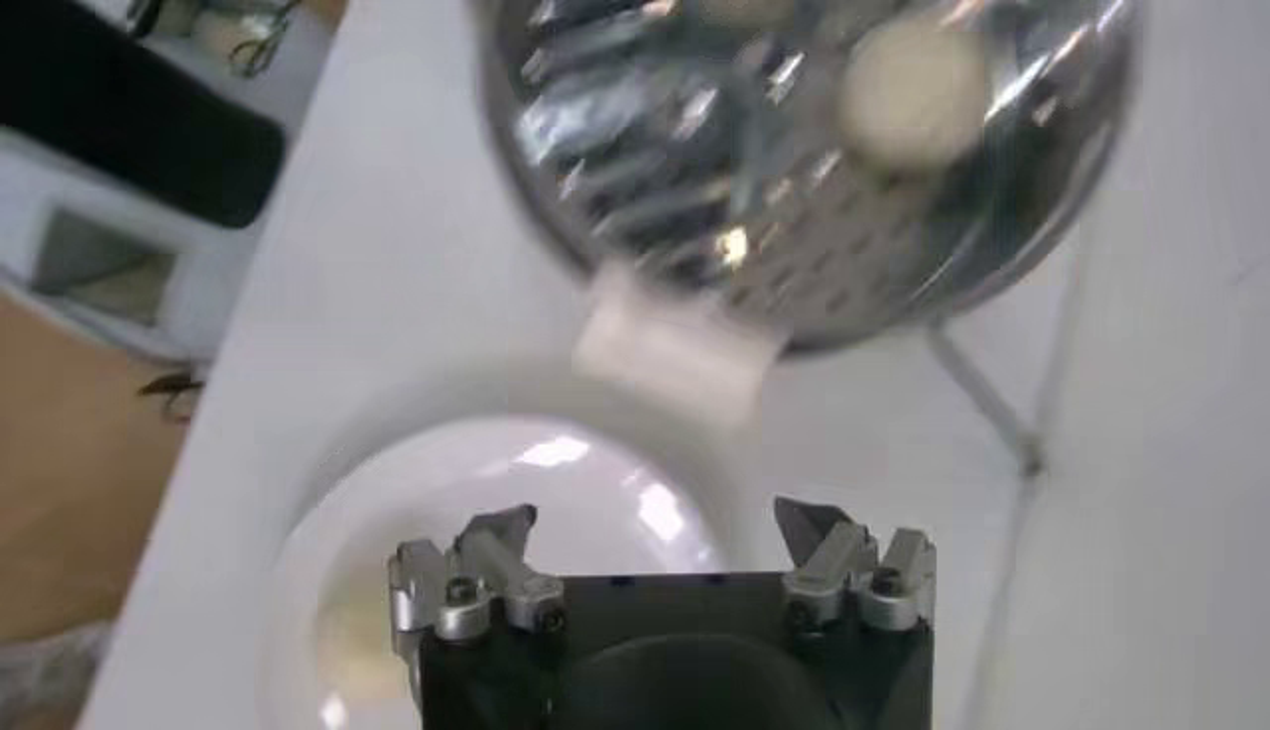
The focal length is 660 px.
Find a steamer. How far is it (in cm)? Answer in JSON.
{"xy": [794, 139], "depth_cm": 33.8}
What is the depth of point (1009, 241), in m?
0.30
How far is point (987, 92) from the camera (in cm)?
30.8
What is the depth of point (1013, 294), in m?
0.52
